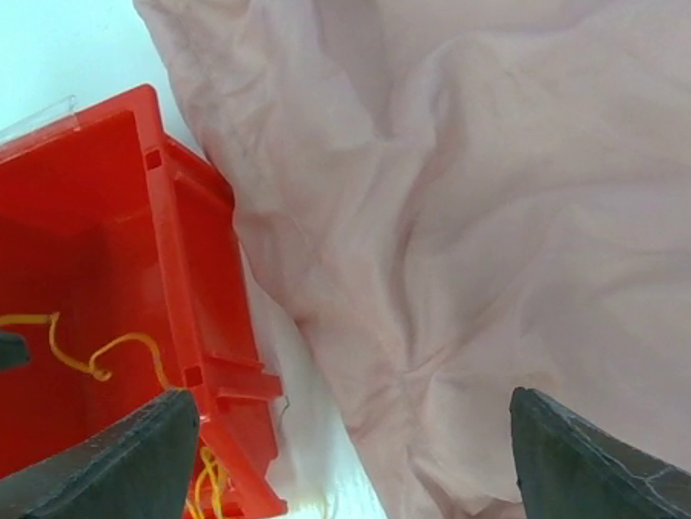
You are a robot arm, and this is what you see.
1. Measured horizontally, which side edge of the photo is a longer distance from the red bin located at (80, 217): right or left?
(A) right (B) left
A
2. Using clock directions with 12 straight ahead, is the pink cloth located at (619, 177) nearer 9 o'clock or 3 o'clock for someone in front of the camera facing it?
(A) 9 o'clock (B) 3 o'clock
A
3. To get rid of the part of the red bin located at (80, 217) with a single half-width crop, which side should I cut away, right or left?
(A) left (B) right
A
